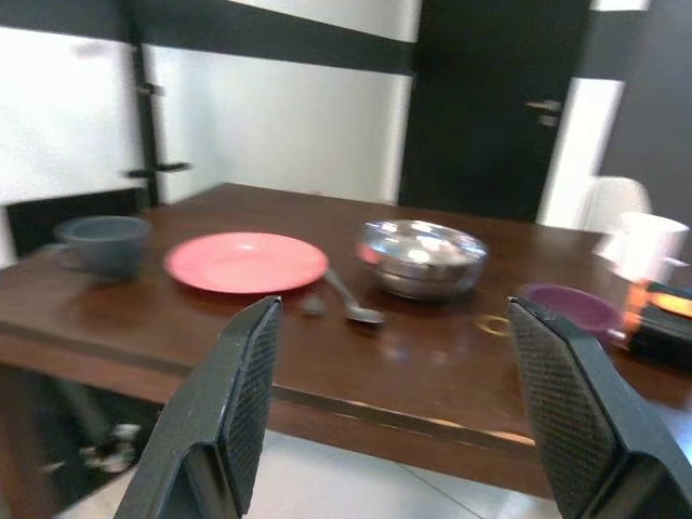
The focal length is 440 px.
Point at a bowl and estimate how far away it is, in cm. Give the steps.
Position in the image: (418, 260)
Opposite edges: (358, 246), (479, 274)
Apparent size = sqrt((479 - 358)^2 + (274 - 246)^2) = 124 px
True size ≈ 16.3 cm
Distance = focal length * true size / apparent size = 440 * 16.3 / 124 = 57.8 cm
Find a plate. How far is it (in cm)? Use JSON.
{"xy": [229, 262], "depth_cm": 63.9}
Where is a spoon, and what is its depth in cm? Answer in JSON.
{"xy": [359, 314], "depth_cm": 51.6}
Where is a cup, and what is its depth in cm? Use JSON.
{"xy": [642, 249], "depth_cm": 70.1}
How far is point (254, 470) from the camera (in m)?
0.085
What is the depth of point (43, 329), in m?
0.464
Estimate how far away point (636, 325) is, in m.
0.468
